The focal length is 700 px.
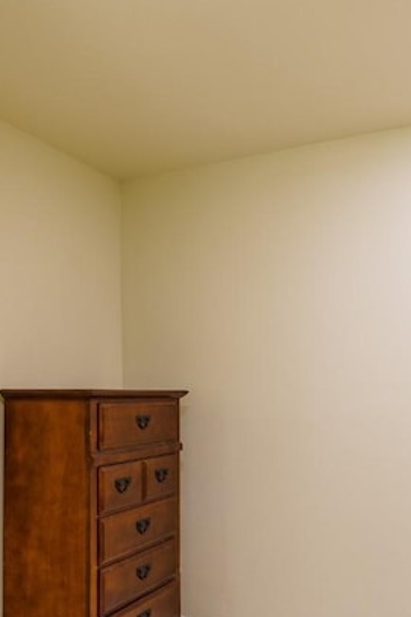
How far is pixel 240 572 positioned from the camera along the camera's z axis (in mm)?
3485

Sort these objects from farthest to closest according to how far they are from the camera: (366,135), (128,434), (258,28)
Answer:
(366,135) → (128,434) → (258,28)

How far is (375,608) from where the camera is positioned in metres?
3.23

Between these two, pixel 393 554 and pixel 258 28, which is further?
pixel 393 554

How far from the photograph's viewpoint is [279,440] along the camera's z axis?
348cm

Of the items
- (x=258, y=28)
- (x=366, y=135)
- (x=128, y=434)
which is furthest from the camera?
(x=366, y=135)

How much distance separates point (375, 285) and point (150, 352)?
1.19 m

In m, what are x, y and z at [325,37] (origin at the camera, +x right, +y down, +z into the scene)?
(0.38, -0.89, 2.52)

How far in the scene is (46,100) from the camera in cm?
285

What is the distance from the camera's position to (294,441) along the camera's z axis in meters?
3.45

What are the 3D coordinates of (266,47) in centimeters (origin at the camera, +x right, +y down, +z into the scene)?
(19, -89, 257)

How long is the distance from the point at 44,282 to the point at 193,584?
174 cm

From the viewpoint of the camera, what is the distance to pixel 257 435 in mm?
3526

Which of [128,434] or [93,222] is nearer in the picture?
[128,434]

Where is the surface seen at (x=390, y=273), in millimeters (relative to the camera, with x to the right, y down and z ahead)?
(817, -141, 3370)

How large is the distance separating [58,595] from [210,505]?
1.13m

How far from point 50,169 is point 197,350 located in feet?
3.89

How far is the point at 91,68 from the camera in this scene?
261 cm

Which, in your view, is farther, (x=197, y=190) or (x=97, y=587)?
(x=197, y=190)

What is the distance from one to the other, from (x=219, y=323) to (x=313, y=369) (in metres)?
0.53

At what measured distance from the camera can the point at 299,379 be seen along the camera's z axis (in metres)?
3.48

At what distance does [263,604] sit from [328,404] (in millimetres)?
1044

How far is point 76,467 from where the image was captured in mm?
2651
